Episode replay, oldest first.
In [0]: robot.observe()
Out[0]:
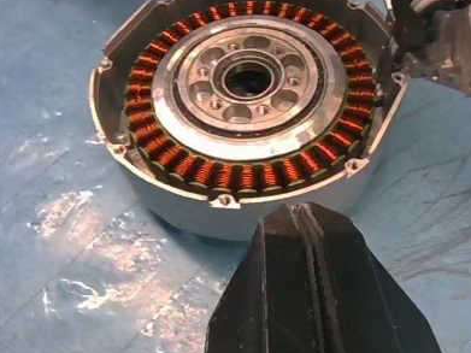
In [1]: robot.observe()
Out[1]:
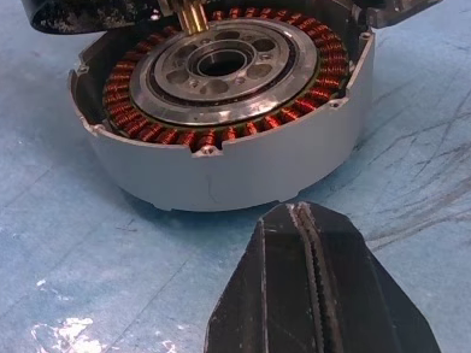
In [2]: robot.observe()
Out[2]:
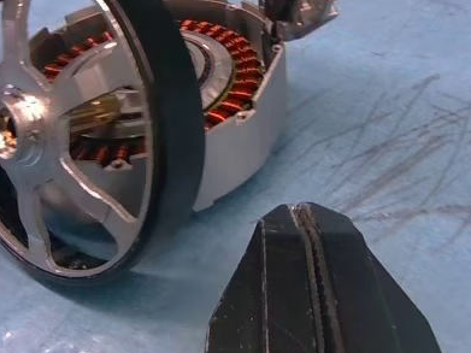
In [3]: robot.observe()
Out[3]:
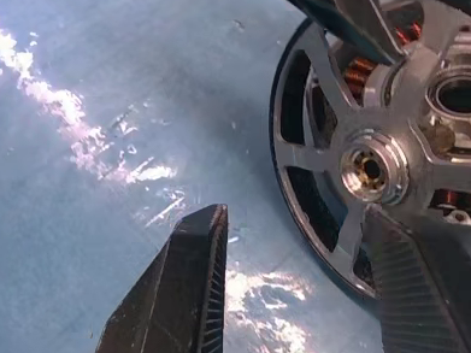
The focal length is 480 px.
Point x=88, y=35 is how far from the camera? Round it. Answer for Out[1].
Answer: Around 22 cm.
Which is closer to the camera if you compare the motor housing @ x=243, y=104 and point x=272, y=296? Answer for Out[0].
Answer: Point x=272, y=296.
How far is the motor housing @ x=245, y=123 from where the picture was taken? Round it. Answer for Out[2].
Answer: Around 12 cm.
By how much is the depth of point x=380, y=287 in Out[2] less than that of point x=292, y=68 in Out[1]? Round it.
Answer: 7 cm.
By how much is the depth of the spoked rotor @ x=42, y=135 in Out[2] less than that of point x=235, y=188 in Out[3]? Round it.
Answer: 6 cm.
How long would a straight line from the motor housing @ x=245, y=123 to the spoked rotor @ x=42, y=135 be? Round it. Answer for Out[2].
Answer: Around 5 cm.
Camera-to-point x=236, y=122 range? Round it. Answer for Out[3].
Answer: Around 19 cm.
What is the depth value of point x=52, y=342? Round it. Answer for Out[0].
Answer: Around 13 cm.
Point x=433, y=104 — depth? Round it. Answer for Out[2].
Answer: Around 16 cm.
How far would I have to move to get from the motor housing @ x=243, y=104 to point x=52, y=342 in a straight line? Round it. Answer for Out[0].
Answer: Around 9 cm.
